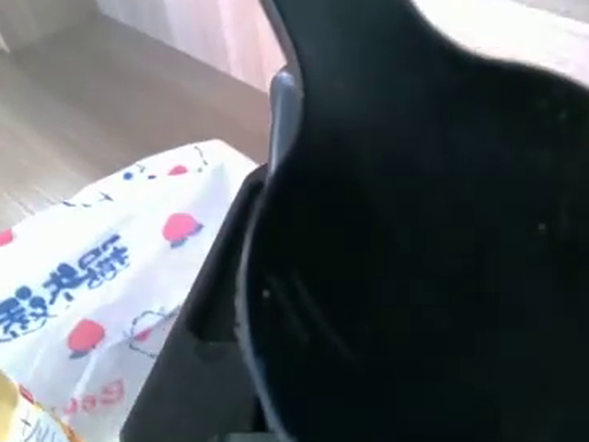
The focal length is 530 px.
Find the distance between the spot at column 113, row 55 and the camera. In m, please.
0.745 m from the camera.
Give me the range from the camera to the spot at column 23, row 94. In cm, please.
It's about 69.7 cm away.
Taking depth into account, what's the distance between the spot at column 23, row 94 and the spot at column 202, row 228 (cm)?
About 44.6 cm.
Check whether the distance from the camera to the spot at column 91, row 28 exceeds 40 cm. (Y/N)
Y
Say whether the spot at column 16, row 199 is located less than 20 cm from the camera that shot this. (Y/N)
N
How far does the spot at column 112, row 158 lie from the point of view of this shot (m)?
Depth: 0.594 m.
